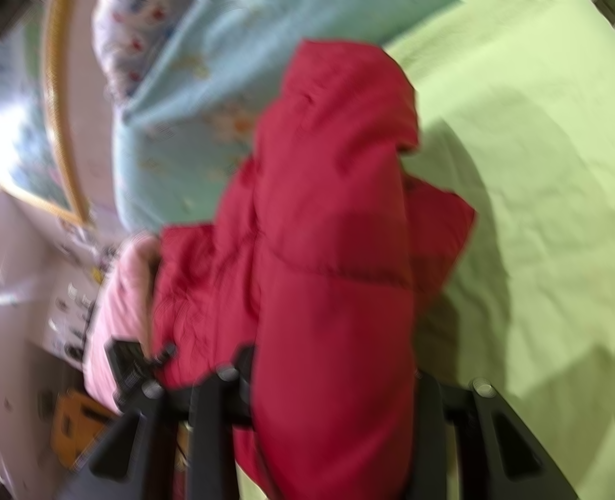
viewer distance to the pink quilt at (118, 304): 0.67 metres.
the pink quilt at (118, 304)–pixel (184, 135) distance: 0.63 metres.
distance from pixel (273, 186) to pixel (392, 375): 0.08 metres.
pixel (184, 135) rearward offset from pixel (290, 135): 0.28 metres.
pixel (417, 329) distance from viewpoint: 0.17 metres.
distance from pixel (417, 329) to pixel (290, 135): 0.15 metres.
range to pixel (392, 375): 0.06 metres.
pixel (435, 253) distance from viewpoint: 0.10 metres.
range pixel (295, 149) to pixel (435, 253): 0.08 metres.
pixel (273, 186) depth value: 0.11 metres.
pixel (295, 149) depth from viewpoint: 0.10 metres.
